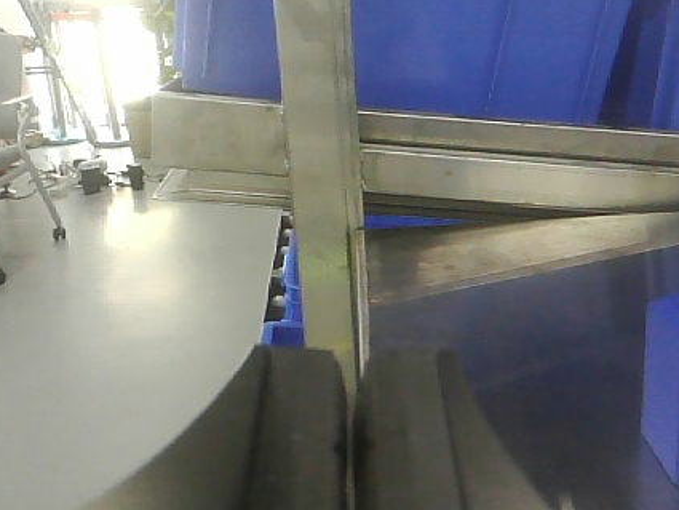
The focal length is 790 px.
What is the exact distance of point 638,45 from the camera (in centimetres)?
82.0

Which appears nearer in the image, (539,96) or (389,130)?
(389,130)

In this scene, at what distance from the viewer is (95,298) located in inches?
98.34

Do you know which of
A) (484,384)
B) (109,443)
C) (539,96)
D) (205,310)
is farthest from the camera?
(205,310)

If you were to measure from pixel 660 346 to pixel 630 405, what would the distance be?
0.251ft

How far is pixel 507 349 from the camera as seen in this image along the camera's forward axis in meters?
0.475

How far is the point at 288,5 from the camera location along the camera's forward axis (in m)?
0.632

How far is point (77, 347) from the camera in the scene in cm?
216.8

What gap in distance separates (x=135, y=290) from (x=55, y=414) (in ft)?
2.431

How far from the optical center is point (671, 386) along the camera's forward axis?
33.5 cm

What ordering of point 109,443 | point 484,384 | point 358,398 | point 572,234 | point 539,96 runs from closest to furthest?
point 358,398
point 484,384
point 572,234
point 539,96
point 109,443

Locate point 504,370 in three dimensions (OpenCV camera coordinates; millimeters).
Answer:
(92, 65, 450)

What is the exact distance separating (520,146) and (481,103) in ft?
0.256

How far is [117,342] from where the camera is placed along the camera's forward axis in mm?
2175

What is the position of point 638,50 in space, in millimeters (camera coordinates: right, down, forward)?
(310, -213, 821)

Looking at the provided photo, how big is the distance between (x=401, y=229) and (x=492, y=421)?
0.332 meters

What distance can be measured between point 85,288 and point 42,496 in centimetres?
112.0

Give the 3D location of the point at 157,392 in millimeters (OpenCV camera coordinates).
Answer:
(-435, 328, 1904)

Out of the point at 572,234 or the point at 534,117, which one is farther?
the point at 534,117

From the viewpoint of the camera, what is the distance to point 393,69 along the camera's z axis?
78.2 cm

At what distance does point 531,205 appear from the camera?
0.724 meters

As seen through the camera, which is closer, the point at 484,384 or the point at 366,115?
the point at 484,384

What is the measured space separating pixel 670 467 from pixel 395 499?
0.305m
